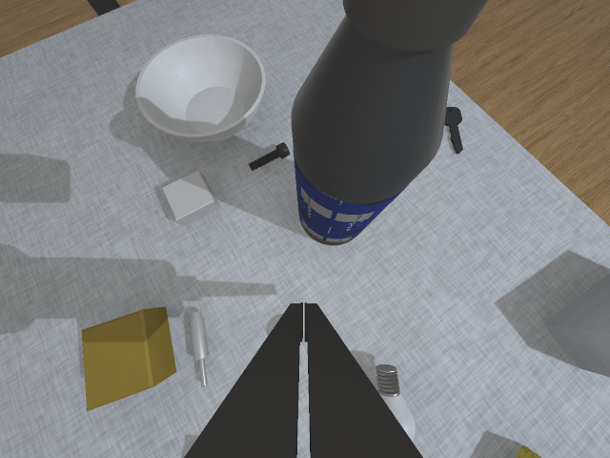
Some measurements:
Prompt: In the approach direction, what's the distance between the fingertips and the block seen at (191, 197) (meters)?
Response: 0.041 m

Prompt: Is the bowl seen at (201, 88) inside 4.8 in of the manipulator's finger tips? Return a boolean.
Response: false

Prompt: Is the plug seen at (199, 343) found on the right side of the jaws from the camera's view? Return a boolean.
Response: false

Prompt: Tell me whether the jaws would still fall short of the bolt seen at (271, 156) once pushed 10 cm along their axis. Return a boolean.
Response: false

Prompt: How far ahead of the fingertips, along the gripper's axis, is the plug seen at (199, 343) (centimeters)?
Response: 0.8 cm

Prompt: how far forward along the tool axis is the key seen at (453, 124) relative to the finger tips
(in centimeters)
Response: 8.2 cm

